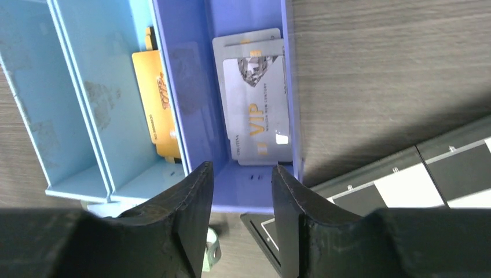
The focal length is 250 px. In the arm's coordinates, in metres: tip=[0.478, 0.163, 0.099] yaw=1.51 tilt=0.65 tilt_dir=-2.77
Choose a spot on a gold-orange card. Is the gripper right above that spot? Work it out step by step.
Gold-orange card: at (155, 104)
Going straight down, the gripper lands at: (267, 137)
Error right in the picture: about -0.105 m
Error up in the picture: about 0.024 m
Picture right, in the arm's axes = (cos(yaw), sin(yaw)) = (cos(1.51), sin(1.51)) = (0.061, 0.998)
Picture up, in the arm's axes = (-sin(yaw), cos(yaw)) = (-0.998, 0.061)
Move = error right * picture right + error up * picture up = -0.105 * (0.061, 0.998) + 0.024 * (-0.998, 0.061) = (-0.030, -0.103) m
Goal = tip + move = (0.478, 0.163) + (-0.030, -0.103) = (0.448, 0.060) m
Distance to move = sqrt((-0.030)^2 + (-0.103)^2) = 0.107 m
Lined up (within 0.02 m)? 0.107 >= 0.02, so no
